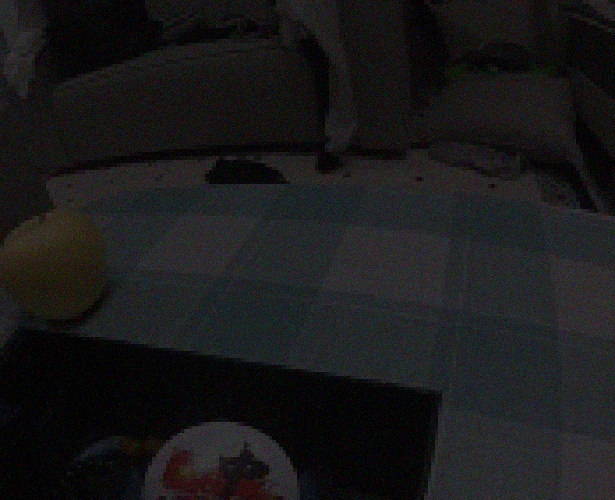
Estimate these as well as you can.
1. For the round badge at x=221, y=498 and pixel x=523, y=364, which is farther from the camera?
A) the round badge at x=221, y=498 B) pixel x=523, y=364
B)
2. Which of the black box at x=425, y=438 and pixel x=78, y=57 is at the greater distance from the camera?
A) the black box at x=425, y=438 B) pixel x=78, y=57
B)
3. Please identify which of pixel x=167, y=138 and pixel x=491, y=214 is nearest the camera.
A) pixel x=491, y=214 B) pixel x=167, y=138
A)
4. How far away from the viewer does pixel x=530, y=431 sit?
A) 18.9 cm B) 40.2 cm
A)
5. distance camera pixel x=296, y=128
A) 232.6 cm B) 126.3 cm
B)
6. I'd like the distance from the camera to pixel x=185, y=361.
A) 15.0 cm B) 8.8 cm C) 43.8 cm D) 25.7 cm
A)
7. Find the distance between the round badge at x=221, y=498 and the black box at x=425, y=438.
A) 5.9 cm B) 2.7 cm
A)
